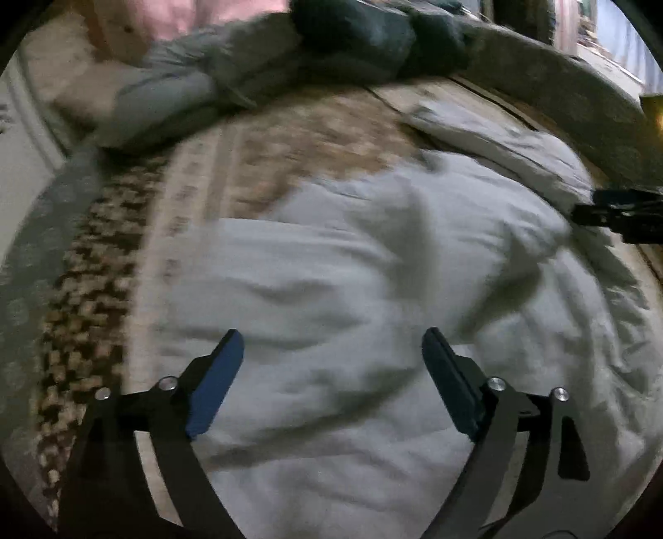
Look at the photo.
Prompt: What's the 3D distance point (376, 275) to the patterned bed cover @ (290, 137)?
Options: 39 centimeters | 25 centimeters
Response: 39 centimeters

Prompt: Which is further into the scene, the large white garment @ (373, 290) or the patterned bed cover @ (290, 137)?
Options: the large white garment | the patterned bed cover
Response: the patterned bed cover

Prompt: What's the front-to-back distance from point (114, 291) to point (365, 102), relative to the camera?
Options: 41 centimeters | 27 centimeters | 11 centimeters | 17 centimeters
Response: 17 centimeters

Prompt: How far is it from the large white garment @ (373, 290) over to point (114, 291)?
Options: 47 centimeters | 75 centimeters
Response: 47 centimeters

Prompt: Work out how far point (271, 316) is from the camera's viewpoint.
Options: 20 centimeters | 14 centimeters | 28 centimeters | 10 centimeters
Response: 20 centimeters

Prompt: Distance from camera: which is greater, point (380, 123) or point (376, 275)?
Options: point (380, 123) | point (376, 275)
Response: point (380, 123)

